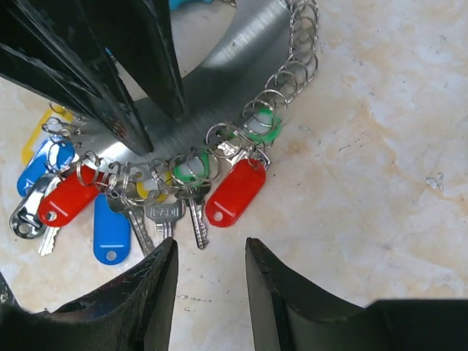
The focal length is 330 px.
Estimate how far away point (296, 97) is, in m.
0.21
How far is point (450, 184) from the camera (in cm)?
20.1
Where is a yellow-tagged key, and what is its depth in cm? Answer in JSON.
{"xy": [37, 137], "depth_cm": 22.5}
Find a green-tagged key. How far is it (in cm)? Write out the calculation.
Position in the image: (264, 117)
Edges: (253, 117), (275, 138)
Size in the image = sqrt((275 - 253)**2 + (138 - 117)**2) = 30 px
True size ~ 2.0 cm
Depth = focal length * true size / size in the image = 330 * 2.0 / 30 = 22.0 cm
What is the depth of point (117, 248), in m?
0.21
